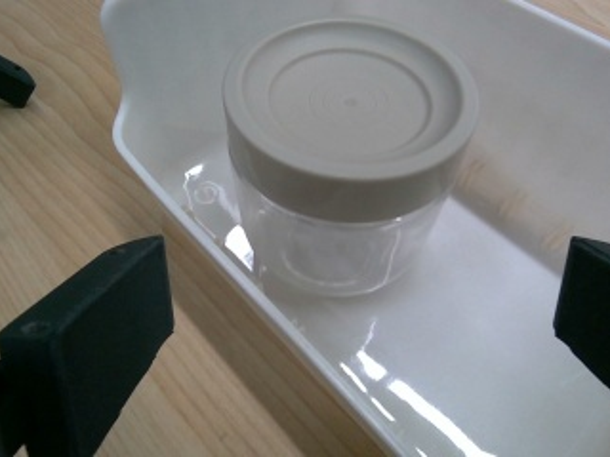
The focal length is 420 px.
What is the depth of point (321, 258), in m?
0.16
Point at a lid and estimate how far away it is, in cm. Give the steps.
Location: (349, 94)
Endpoints: (229, 120), (475, 120)
Apparent size = 475 - 229 = 246 px
Physical size ~ 7.2 cm
Depth = focal length * physical size / apparent size = 420 * 7.2 / 246 = 12.3 cm
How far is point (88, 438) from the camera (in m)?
0.06
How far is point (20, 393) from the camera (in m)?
0.06
